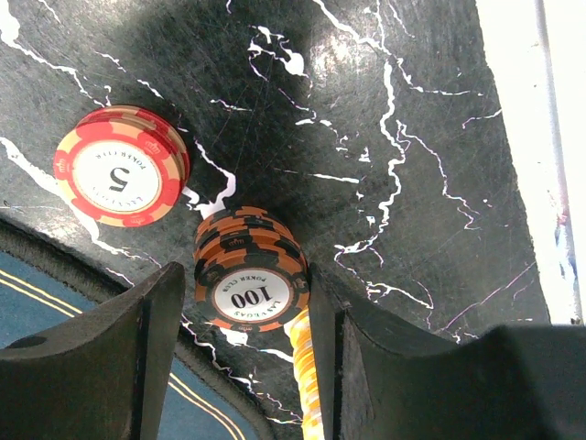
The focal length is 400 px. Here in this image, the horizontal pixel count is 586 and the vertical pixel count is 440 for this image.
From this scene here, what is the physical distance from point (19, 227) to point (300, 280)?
10.8cm

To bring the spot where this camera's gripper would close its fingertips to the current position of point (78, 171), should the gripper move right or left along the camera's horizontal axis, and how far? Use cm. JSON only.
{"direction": "left", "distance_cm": 4.9}

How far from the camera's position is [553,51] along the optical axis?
148mm

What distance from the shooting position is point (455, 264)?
18.3cm

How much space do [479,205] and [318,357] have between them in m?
0.093

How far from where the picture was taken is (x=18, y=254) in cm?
14.3

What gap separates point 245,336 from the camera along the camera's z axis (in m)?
0.198

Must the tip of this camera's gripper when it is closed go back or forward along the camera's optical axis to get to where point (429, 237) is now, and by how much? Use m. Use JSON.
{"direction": "forward", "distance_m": 0.023}

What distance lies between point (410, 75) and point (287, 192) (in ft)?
0.185

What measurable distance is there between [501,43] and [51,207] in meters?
0.161

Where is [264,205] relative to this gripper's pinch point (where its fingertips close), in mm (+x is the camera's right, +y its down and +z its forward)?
(8, -24, 3)

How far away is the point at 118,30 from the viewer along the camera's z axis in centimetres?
10.8

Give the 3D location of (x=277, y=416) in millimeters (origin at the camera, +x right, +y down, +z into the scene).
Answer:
(-10, 126, 252)

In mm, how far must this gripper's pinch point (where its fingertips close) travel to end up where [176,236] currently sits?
31

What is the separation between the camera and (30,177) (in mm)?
131

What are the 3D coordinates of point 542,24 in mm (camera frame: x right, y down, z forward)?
(84, -66, 141)

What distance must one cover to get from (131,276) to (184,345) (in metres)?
0.046

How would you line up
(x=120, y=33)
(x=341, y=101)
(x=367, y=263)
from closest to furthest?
(x=120, y=33) < (x=341, y=101) < (x=367, y=263)

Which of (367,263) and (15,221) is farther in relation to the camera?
(367,263)

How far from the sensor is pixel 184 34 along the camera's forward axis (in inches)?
4.37

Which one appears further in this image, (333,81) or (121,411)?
(333,81)

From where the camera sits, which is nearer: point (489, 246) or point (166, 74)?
point (166, 74)

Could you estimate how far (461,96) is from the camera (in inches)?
5.28

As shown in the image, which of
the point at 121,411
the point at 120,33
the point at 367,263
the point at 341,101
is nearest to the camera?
the point at 121,411

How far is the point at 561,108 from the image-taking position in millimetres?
164

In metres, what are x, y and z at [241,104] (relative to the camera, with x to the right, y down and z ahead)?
(-0.017, -0.037, 0.126)
